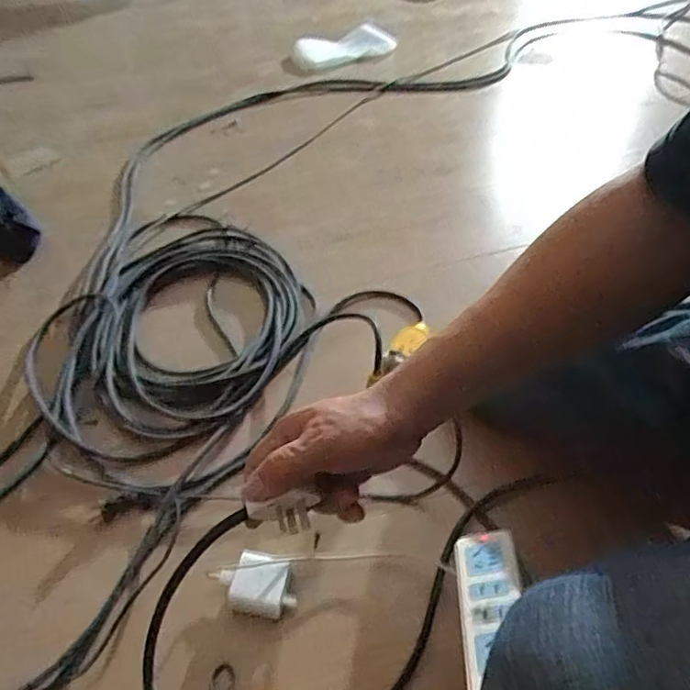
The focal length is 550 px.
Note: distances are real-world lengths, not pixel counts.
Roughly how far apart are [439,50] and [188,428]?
1532 mm

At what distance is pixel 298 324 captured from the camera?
0.896 meters

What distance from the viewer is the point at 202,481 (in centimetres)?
70.6

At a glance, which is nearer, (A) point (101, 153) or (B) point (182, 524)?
(B) point (182, 524)

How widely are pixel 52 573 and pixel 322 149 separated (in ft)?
3.424

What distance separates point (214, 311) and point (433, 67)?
1149mm

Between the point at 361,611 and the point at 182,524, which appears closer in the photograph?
the point at 361,611

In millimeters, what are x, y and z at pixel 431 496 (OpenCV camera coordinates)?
(107, 188, 685)

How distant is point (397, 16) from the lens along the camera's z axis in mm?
1977

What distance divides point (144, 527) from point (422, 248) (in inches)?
26.77

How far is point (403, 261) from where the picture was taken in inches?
40.11

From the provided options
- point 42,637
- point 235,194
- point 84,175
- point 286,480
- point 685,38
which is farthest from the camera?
point 685,38

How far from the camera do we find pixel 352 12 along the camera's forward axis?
6.665 ft

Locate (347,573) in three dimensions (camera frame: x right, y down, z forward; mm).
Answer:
(3, 255, 620)

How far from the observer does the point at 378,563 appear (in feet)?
2.063

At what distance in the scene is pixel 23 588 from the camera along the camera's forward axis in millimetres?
638

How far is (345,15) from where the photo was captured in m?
2.059

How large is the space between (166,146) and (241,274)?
57.6 centimetres

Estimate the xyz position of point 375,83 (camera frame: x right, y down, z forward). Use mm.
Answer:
(87, -740, 1566)

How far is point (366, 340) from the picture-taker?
2.826ft

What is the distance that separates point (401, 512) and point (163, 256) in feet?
2.112

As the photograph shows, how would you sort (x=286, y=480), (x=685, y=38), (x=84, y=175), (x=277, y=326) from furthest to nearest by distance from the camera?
(x=685, y=38), (x=84, y=175), (x=277, y=326), (x=286, y=480)

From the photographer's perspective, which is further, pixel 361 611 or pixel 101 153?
pixel 101 153
